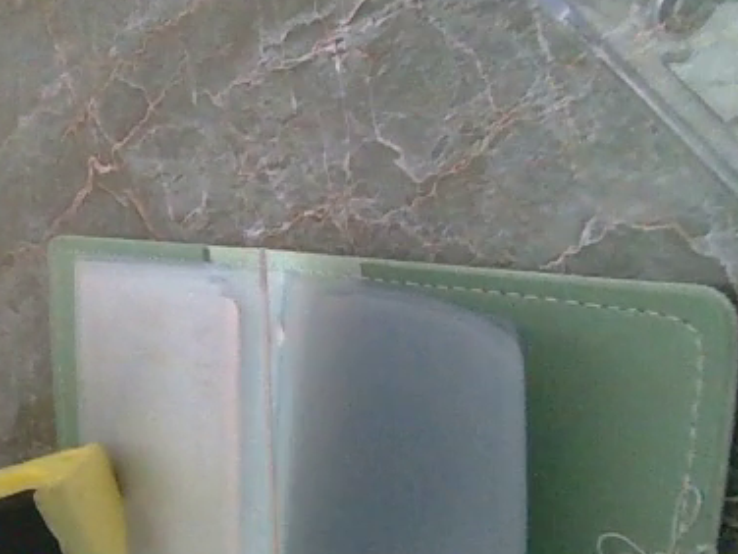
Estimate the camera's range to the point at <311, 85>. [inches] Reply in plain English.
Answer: Close to 5.7 in.
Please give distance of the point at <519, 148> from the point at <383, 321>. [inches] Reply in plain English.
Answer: I'd say 1.3 in.
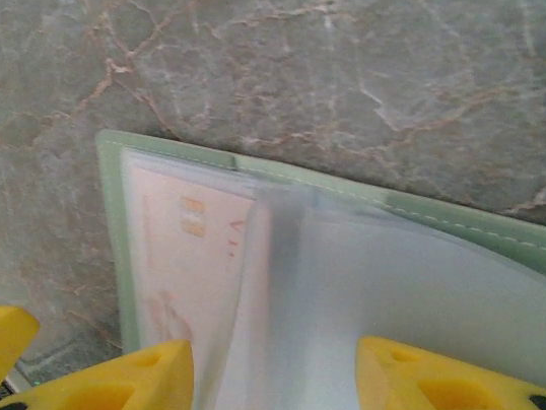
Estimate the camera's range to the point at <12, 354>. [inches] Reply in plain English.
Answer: Close to 6.4 in.
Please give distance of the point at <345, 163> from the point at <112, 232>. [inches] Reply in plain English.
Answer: I'd say 4.3 in.
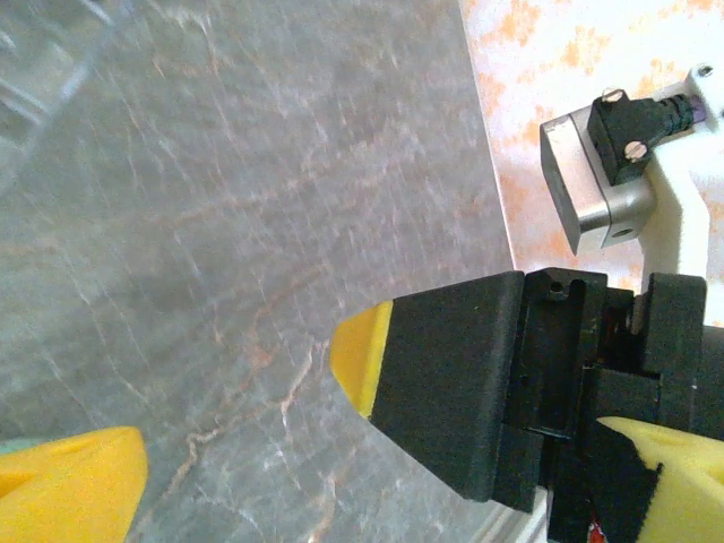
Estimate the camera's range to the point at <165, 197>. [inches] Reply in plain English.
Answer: Close to 7.3 in.
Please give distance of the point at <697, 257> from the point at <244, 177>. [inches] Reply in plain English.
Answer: I'd say 7.2 in.
